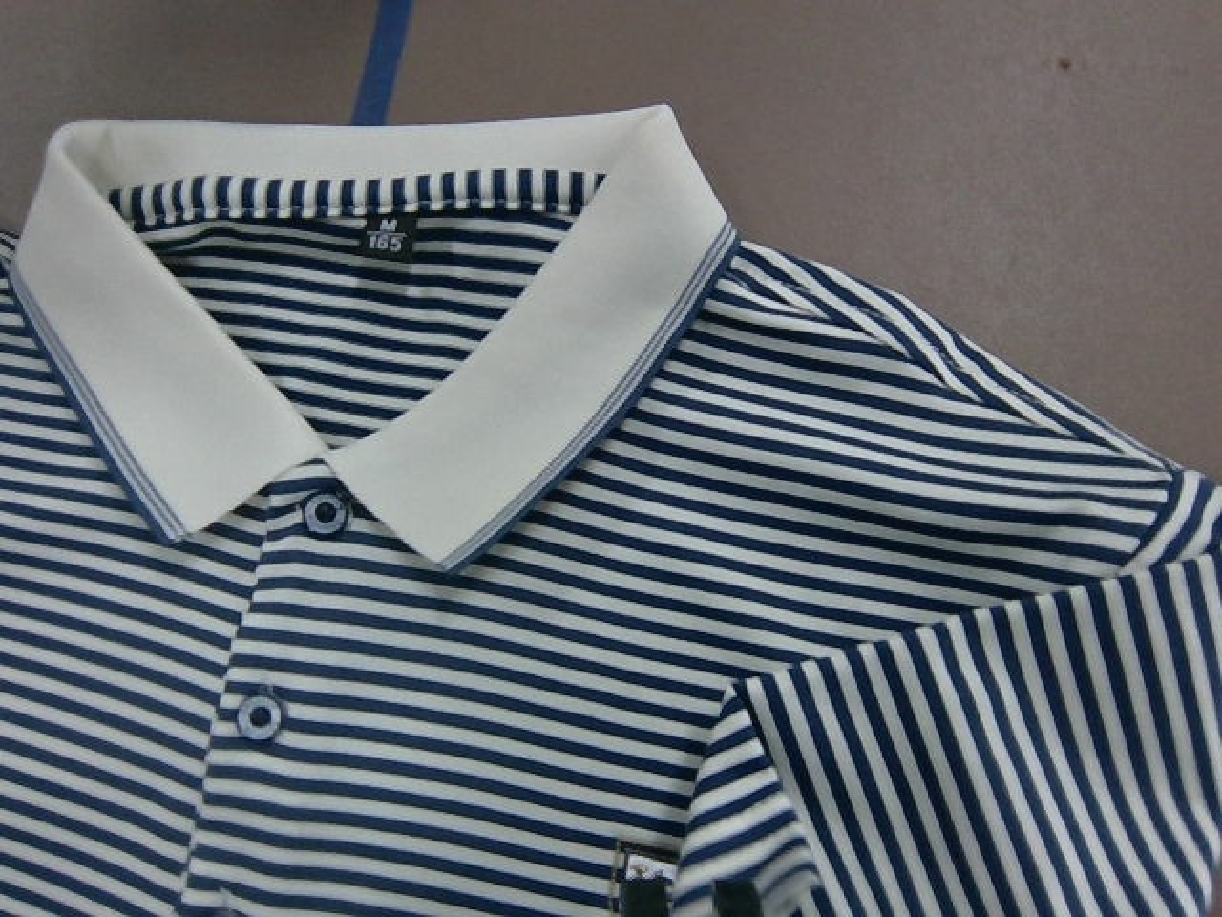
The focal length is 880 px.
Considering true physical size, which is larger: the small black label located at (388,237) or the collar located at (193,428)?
collar

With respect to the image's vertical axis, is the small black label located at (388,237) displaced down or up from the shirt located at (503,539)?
up

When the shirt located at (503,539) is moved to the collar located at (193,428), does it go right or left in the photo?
left

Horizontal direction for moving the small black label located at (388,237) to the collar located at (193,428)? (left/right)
left

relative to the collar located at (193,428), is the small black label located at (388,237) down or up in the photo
up

